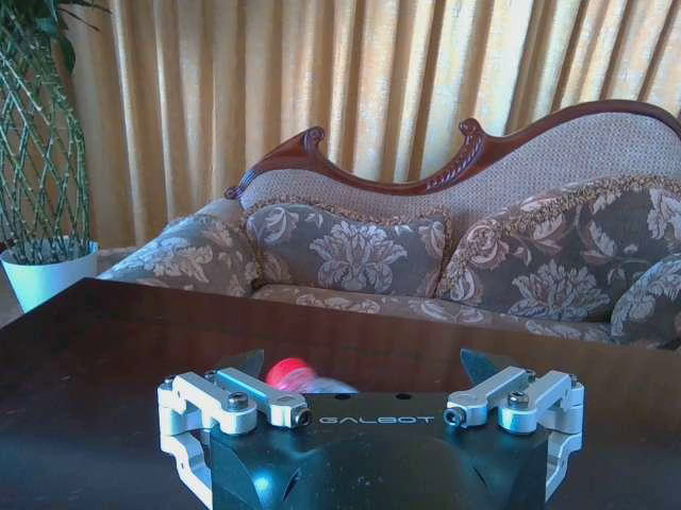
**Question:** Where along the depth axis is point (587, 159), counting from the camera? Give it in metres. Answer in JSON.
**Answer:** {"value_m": 1.43}

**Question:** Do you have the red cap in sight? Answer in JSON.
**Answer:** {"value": true}

